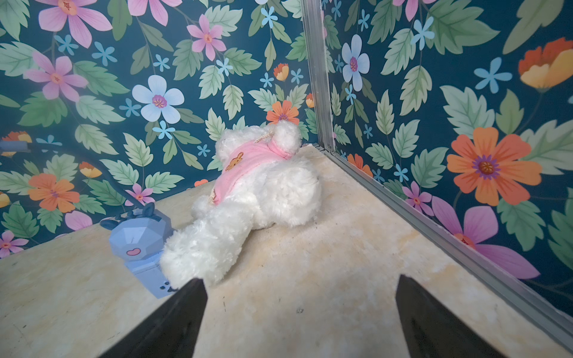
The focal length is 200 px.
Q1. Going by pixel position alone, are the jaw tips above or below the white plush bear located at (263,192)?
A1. below

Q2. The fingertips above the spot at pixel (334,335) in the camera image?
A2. yes

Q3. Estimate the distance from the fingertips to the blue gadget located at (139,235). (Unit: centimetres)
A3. 20.8 cm

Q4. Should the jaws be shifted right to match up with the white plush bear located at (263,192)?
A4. no

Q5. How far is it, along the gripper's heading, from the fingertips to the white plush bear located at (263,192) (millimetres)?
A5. 114 mm

